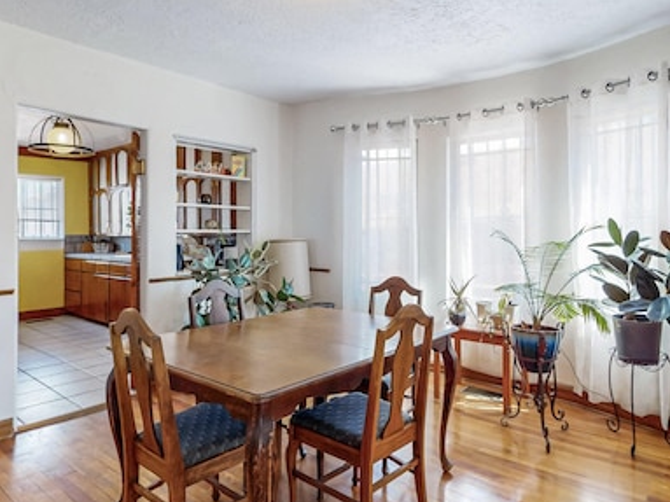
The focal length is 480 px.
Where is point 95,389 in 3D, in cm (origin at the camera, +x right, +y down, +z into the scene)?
(-185, 106, 391)

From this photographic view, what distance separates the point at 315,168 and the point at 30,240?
451 centimetres

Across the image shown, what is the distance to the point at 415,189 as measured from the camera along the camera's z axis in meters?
4.18

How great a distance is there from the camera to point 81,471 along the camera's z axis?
2.66m

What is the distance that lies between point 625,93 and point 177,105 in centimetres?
333

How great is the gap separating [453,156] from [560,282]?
4.35ft

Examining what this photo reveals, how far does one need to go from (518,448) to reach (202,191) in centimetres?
348

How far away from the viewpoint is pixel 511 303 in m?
3.49

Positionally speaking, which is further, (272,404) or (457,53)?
(457,53)

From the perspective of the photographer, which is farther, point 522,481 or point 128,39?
point 128,39

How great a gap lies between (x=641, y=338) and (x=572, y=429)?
83 cm

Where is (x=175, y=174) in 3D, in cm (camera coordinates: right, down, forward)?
(-130, -65, 404)

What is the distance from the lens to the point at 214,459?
1.84 meters

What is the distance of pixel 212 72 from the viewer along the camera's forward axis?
391 centimetres

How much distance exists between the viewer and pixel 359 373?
1.98 m

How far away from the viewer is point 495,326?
3.48 m

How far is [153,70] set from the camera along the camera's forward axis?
12.5 feet

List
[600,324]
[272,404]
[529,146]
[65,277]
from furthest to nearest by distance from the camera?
[65,277], [529,146], [600,324], [272,404]

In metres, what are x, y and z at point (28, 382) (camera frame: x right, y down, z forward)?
(-2.46, 1.05, 4.10)

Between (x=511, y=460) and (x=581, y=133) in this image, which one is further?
(x=581, y=133)

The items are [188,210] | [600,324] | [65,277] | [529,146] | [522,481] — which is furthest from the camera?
[65,277]

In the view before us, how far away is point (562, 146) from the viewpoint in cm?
343

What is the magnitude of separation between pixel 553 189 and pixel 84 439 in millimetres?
3552
